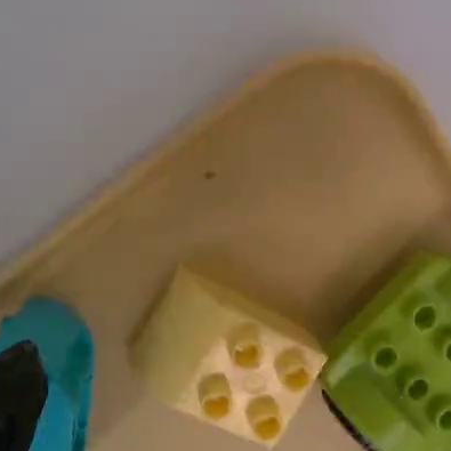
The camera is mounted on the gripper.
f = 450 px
**Question:** Lateral offset direction of the green car at 420,352 relative to the TCP: left or right?
**Answer:** Right.

**Question:** Is the pale yellow block at 227,357 left or right of the gripper, and by how much?
**Answer:** Left by 0.9 centimeters.

**Question:** Advance the TCP 0.9 centimeters along its approach direction: would it remain short of the pale yellow block at 227,357? Write 1 for yes and 0 for no.
**Answer:** 1

**Question:** Compute the distance along the gripper's forward axis from the finger tips to the green car at 420,352.
**Answer:** 3.0 centimeters.

